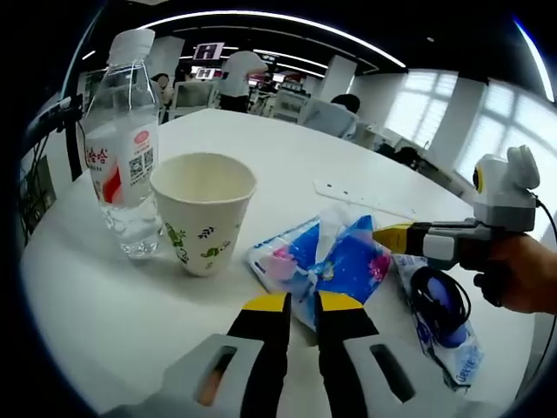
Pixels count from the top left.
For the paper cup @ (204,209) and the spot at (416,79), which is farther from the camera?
the spot at (416,79)
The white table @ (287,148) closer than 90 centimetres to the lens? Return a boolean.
true
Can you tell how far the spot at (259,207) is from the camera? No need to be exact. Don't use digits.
twenty-three centimetres
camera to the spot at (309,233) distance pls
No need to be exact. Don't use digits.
sixteen centimetres
